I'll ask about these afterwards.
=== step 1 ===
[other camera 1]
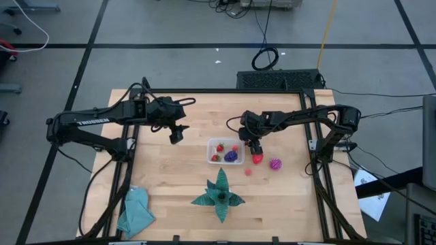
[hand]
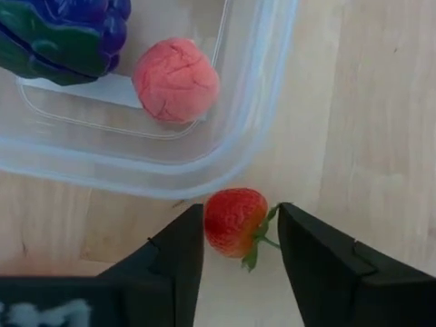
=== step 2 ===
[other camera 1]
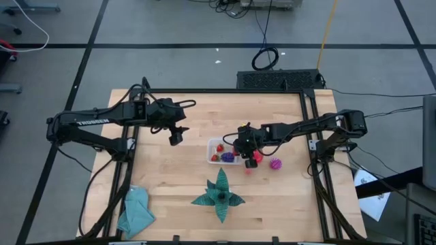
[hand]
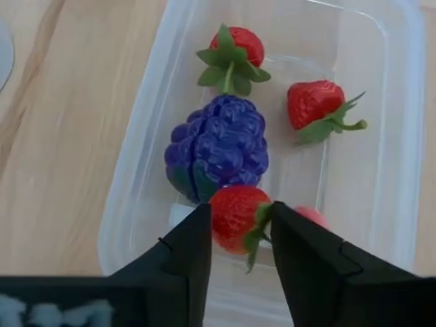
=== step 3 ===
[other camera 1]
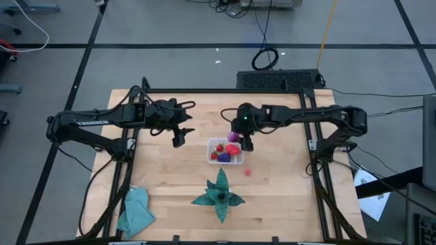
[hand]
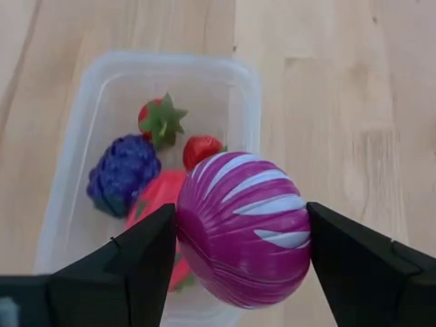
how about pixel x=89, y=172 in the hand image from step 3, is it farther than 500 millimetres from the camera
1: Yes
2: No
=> 2: No
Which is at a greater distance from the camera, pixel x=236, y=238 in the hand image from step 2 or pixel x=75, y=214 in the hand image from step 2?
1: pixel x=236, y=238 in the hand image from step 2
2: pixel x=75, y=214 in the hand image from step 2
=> 2: pixel x=75, y=214 in the hand image from step 2
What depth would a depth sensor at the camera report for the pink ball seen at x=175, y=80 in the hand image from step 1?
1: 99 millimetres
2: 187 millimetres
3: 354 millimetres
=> 1: 99 millimetres
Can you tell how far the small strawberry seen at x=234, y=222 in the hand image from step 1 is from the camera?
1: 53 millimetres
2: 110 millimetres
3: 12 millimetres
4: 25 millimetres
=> 2: 110 millimetres
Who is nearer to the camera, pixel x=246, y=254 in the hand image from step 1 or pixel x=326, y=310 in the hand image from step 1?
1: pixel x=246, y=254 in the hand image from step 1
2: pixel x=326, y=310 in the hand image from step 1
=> 2: pixel x=326, y=310 in the hand image from step 1
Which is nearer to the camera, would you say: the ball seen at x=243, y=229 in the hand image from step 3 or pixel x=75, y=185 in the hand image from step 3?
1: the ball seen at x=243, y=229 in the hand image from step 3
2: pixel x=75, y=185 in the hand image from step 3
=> 1: the ball seen at x=243, y=229 in the hand image from step 3
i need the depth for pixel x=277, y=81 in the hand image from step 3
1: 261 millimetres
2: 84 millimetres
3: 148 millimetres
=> 1: 261 millimetres
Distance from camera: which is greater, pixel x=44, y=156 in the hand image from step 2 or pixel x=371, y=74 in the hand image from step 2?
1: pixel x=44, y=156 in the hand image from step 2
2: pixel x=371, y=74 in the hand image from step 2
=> 2: pixel x=371, y=74 in the hand image from step 2
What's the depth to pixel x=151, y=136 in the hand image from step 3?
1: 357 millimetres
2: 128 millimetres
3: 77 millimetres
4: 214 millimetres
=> 4: 214 millimetres
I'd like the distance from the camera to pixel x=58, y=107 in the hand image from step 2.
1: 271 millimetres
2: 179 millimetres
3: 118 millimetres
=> 2: 179 millimetres
